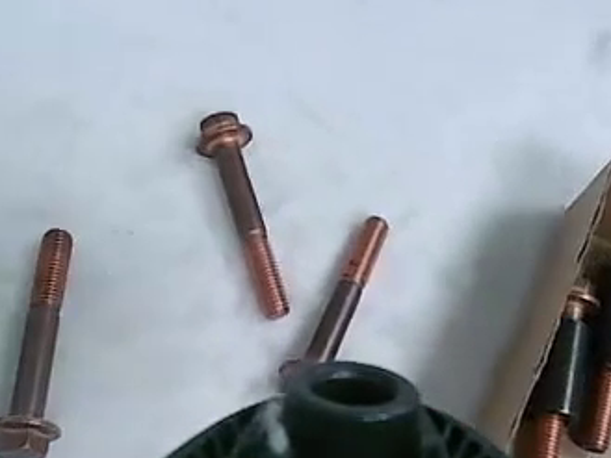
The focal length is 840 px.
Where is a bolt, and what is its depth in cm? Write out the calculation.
Location: (221, 132)
Opposite edges: (218, 114), (260, 308)
Size in the image = √((260 − 218)² + (308 − 114)²) = 198 px
Physical size ≈ 7.0 cm
Depth = focal length × physical size ÷ size in the image = 840 × 7.0 ÷ 198 = 29.7 cm
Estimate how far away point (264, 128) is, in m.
0.311
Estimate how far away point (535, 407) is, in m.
0.278
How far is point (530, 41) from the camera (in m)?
0.357
